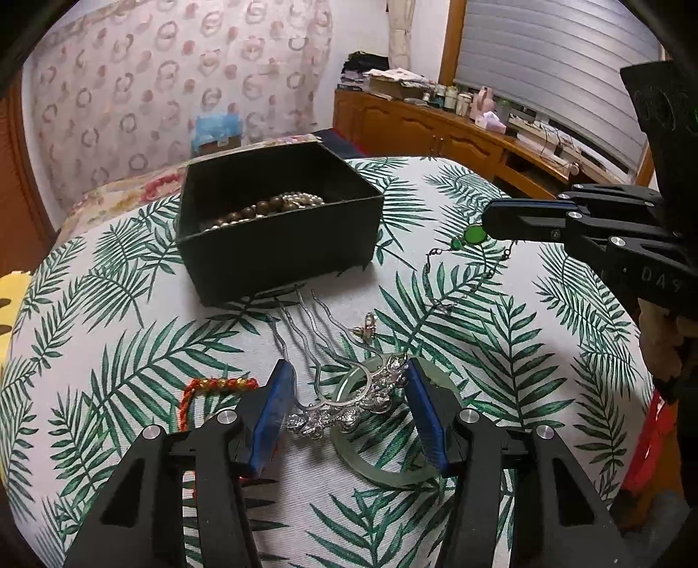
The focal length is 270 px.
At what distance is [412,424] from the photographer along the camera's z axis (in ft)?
0.414

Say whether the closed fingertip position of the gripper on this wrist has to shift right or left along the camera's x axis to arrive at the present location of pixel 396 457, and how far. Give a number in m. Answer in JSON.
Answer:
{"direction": "right", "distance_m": 0.024}

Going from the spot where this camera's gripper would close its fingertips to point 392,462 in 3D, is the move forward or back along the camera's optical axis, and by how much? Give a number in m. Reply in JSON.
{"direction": "back", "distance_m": 0.019}

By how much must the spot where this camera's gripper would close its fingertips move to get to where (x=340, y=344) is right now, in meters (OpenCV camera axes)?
(-0.005, -0.008, 0.025)

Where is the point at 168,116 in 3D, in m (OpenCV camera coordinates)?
(-1.245, -1.245, 1.218)

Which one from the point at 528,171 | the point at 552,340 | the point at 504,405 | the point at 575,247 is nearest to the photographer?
the point at 575,247

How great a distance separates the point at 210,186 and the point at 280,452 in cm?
22.2

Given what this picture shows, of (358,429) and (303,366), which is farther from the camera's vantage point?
(303,366)

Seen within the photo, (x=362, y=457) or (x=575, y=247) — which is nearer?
(x=575, y=247)

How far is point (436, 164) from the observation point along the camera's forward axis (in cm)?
37.6

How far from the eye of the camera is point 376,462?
11.2 centimetres

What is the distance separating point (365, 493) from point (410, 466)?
26mm

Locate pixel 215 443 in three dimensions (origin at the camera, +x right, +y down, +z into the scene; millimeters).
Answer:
(-38, 41, 61)

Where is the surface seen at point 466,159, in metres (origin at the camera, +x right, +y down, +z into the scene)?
(0.603, -0.711, 1.158)

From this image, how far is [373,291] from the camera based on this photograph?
18.5 cm

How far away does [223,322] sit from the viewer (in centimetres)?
15.6

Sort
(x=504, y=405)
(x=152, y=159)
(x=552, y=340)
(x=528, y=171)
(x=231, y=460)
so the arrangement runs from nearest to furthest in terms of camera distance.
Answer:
(x=231, y=460)
(x=504, y=405)
(x=552, y=340)
(x=528, y=171)
(x=152, y=159)

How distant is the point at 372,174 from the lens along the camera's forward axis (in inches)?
12.49

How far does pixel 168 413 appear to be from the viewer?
11.2 centimetres

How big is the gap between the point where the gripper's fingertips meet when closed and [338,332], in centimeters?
3.3

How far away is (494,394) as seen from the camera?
13.9 centimetres

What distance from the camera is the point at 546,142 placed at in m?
0.989

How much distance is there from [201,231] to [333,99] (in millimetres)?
2264

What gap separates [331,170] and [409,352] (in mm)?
166

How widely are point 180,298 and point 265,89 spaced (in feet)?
6.804

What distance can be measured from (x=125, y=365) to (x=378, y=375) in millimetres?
159

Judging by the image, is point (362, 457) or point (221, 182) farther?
point (221, 182)
